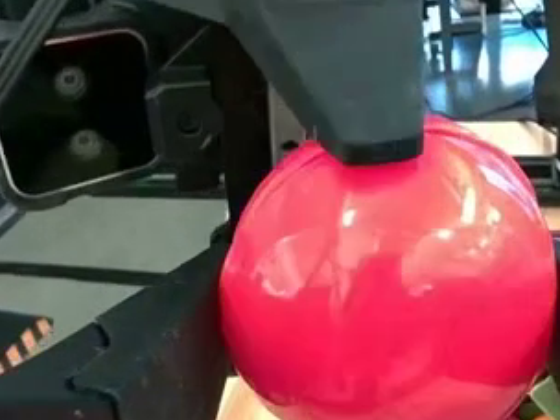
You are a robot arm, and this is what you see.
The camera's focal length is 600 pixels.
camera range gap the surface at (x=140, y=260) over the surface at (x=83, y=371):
213.6 centimeters.
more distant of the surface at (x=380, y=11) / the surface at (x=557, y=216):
The surface at (x=557, y=216).
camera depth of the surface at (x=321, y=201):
8.5 centimeters.
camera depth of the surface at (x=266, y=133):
16.5 centimeters.
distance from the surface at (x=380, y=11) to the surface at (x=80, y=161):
10.1 centimeters.
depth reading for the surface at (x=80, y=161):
16.7 centimeters.
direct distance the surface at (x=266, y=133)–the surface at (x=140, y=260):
210.3 centimeters.
